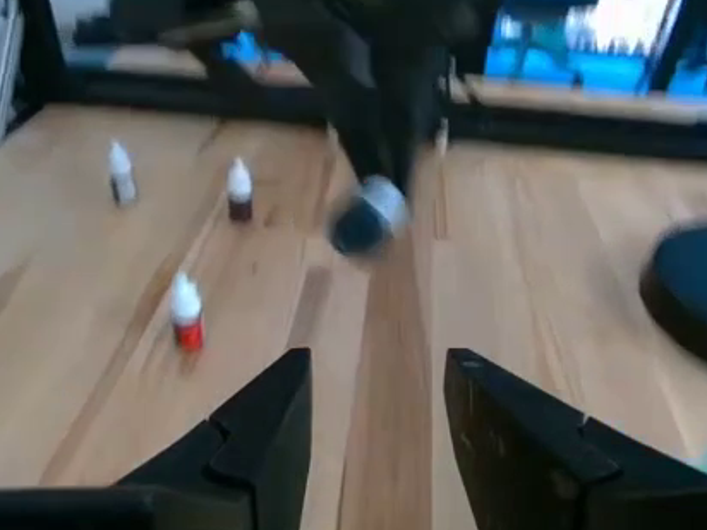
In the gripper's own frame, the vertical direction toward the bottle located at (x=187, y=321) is down.
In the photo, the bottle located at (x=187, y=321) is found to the left of the gripper.
